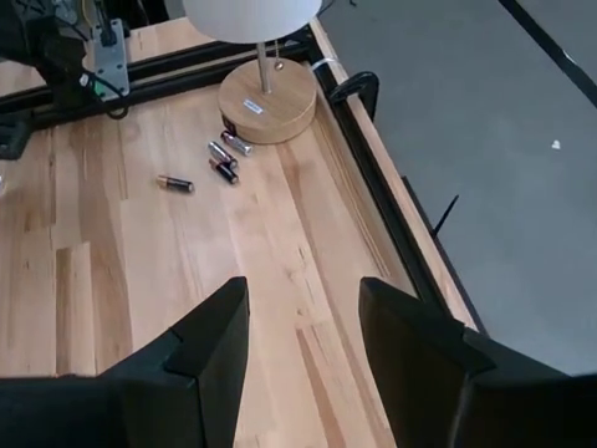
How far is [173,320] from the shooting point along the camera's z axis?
450 millimetres

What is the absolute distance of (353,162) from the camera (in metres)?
0.545

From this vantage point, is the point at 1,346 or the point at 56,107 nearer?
the point at 1,346

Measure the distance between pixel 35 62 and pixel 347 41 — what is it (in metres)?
1.688

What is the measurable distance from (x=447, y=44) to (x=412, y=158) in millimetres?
710

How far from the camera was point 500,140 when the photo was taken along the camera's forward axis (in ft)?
5.369

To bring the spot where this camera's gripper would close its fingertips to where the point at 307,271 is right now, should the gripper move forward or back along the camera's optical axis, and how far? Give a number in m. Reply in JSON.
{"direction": "forward", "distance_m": 0.364}

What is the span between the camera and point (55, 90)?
1.835ft

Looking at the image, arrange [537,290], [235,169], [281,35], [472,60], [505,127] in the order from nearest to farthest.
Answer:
[281,35], [235,169], [537,290], [505,127], [472,60]

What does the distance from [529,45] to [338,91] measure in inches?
69.91

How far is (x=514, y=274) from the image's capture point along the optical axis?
4.475ft

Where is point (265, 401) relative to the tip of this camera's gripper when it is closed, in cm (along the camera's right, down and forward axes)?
(-3.7, 16.1, 29.8)

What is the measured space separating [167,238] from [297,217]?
0.166 m

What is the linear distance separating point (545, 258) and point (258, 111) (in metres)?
1.237

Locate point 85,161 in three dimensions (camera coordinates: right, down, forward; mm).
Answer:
(-308, -91, 564)

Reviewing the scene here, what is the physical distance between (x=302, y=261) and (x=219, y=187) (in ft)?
0.508

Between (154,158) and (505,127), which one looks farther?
(505,127)

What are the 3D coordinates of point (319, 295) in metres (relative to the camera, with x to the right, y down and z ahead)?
(0.022, 0.081, 0.460)

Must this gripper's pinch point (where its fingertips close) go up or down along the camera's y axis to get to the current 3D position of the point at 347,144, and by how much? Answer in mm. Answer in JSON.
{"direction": "up", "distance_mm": 127}

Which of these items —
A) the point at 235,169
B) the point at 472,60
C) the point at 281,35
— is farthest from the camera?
the point at 472,60

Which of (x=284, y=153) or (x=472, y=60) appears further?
(x=472, y=60)

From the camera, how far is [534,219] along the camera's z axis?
1460mm

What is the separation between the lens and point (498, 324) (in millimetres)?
1286

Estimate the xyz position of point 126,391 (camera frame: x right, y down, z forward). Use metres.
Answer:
(-0.016, 0.015, 0.036)

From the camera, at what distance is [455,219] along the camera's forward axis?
57.69 inches

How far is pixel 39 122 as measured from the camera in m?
0.589

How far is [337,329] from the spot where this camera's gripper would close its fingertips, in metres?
0.346
